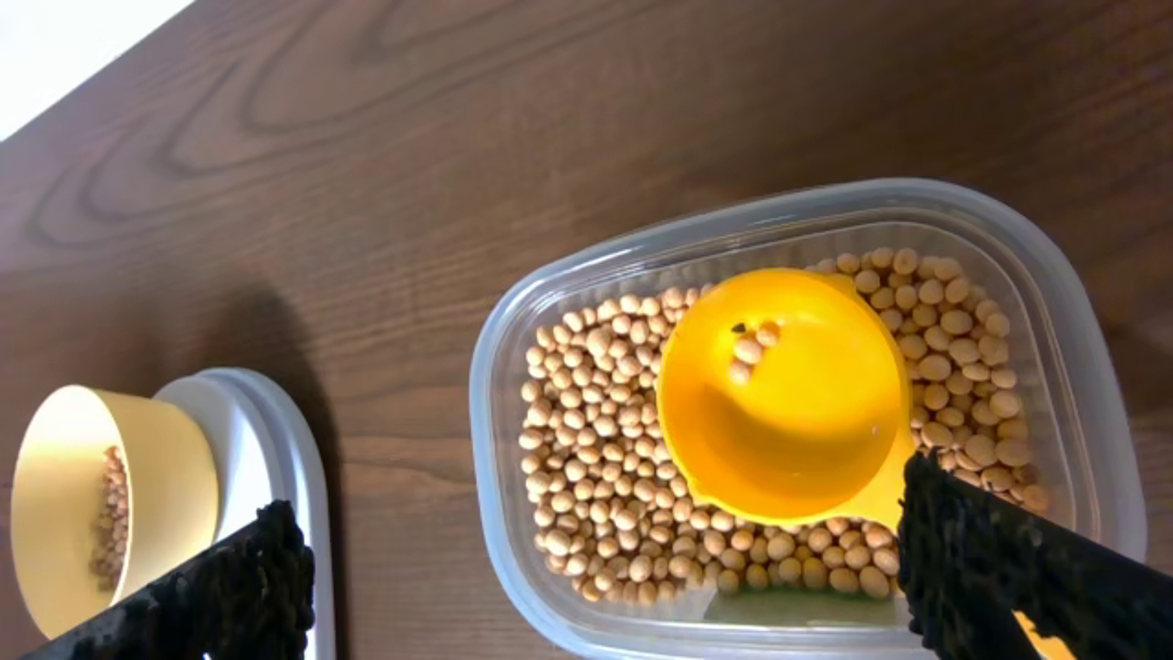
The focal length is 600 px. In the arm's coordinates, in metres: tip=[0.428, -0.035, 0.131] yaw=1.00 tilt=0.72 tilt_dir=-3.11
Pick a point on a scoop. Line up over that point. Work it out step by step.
Scoop: at (792, 446)
Where the gripper would land: (703, 492)
Error right in the image: about 0.021 m
Error up in the image: about 0.012 m
Image right, in the arm's axes = (cos(yaw), sin(yaw)) = (cos(1.00), sin(1.00)) = (0.540, 0.841)
Image up, in the arm's axes = (-sin(yaw), cos(yaw)) = (-0.841, 0.540)
Move = error right * image right + error up * image up = 0.021 * (0.540, 0.841) + 0.012 * (-0.841, 0.540) = (0.001, 0.024) m
Target = tip + move = (0.428, -0.035) + (0.001, 0.024) = (0.429, -0.011) m
Length of the move = sqrt(0.001^2 + 0.024^2) = 0.024 m
Lined up to begin with (within 0.02 m)? 0.024 >= 0.02, so no
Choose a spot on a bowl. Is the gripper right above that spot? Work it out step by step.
Bowl: at (87, 420)
Where the gripper would land: (703, 492)
Error right in the image: about -0.311 m
Error up in the image: about 0.016 m
Image right, in the arm's axes = (cos(yaw), sin(yaw)) = (cos(1.00), sin(1.00)) = (0.540, 0.841)
Image up, in the arm's axes = (-sin(yaw), cos(yaw)) = (-0.841, 0.540)
Move = error right * image right + error up * image up = -0.311 * (0.540, 0.841) + 0.016 * (-0.841, 0.540) = (-0.181, -0.253) m
Target = tip + move = (0.428, -0.035) + (-0.181, -0.253) = (0.247, -0.288) m
Length of the move = sqrt((-0.181)^2 + (-0.253)^2) = 0.311 m
Lined up (within 0.02 m)? 0.311 >= 0.02, so no
